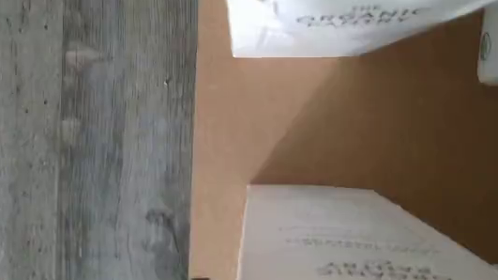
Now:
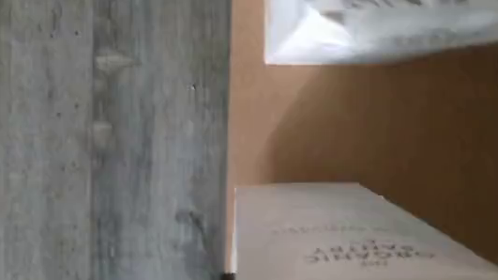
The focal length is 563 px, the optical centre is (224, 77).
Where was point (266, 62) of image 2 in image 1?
[234, 55]
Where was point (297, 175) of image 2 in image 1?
[266, 173]
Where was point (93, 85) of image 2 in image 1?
[62, 80]
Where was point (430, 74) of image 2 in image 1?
[404, 69]
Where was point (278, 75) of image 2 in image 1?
[246, 69]
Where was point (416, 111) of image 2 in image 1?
[390, 107]
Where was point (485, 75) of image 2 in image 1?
[461, 70]
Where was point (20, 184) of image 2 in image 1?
out of view
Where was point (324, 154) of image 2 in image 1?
[294, 152]
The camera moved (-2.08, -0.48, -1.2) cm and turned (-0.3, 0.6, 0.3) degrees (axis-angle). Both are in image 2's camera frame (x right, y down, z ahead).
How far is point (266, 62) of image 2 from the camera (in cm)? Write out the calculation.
Same point in image 1: (234, 55)
Lens distortion: small
Corrected for the turn = (234, 55) rotated by (0.3, -0.6, -0.3) degrees = (228, 52)
Disparity in x = 228 - 266 = -38 px
Pixels from centre = 228 - 224 = 4 px
Depth = (focal length * move right - pixels from centre * move ahead) / disparity = (563 * (-2.08) - 4 * (-1.2)) / (-38) = (-1171.04 - (-4.8)) / (-38) = -1166.24 / (-38) = 30.7 cm
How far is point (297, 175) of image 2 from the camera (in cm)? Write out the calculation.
Same point in image 1: (266, 173)
Lens distortion: small
Corrected for the turn = (266, 173) rotated by (0.3, -0.6, -0.3) degrees = (261, 170)
Disparity in x = 261 - 297 = -36 px
Pixels from centre = 261 - 224 = 37 px
Depth = (focal length * move right - pixels from centre * move ahead) / disparity = (563 * (-2.08) - 37 * (-1.2)) / (-36) = (-1171.04 - (-44.4)) / (-36) = -1126.64 / (-36) = 31.3 cm
